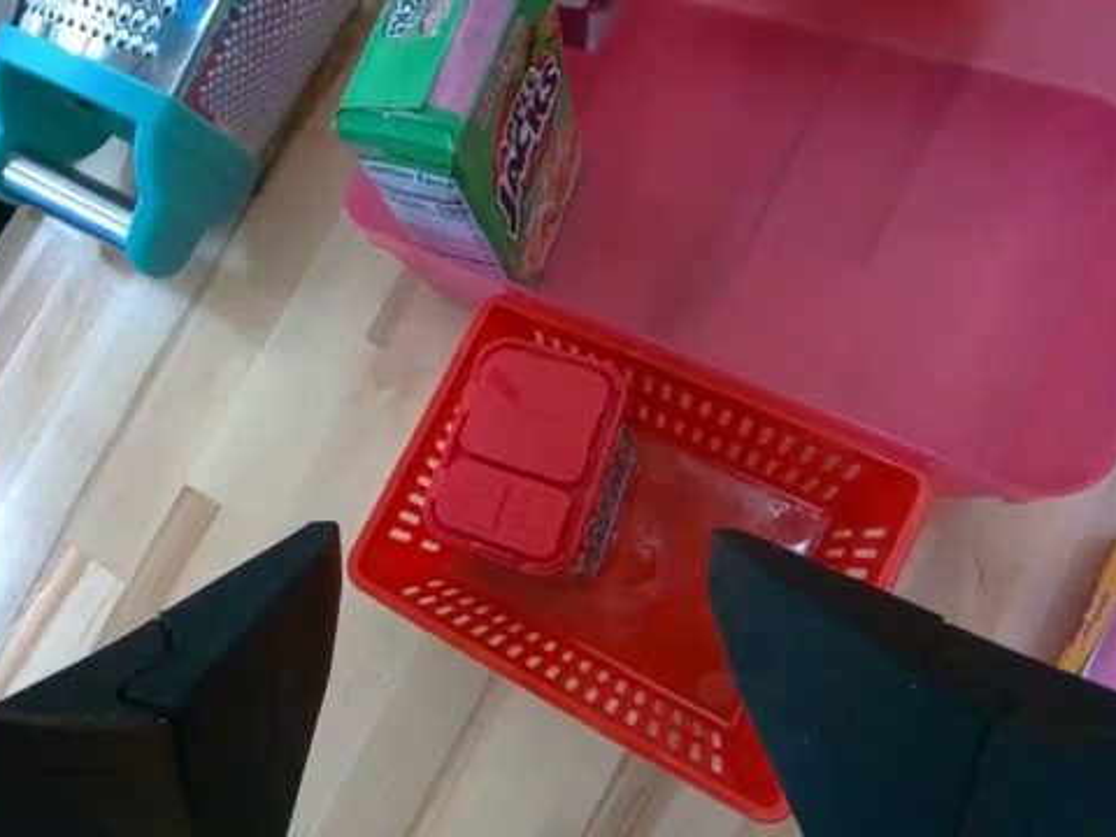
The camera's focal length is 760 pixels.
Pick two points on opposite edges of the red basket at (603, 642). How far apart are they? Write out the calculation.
True span ≈ 11.3 cm
Edges: (557, 705), (729, 380)
Apparent span = sqrt((729 - 557)^2 + (705 - 380)^2) = 368 px
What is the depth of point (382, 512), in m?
0.253
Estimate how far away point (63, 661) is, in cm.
34.0
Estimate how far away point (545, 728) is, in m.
0.281
